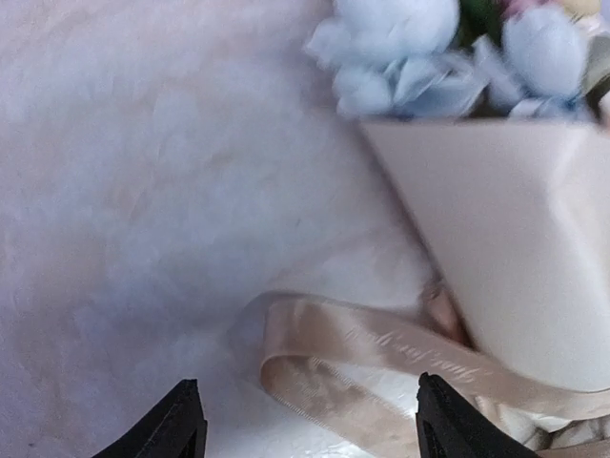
The z-distance from the camera to the point at (381,361) is 0.148 metres.
Of the point at (209,187) and the point at (421,179), the camera is farther from the point at (209,187).
In camera coordinates, the point at (334,191) has a depth of 0.165 metres.
Between the point at (106,370) and the point at (579,289), the nearer to the camera turns out to be the point at (579,289).
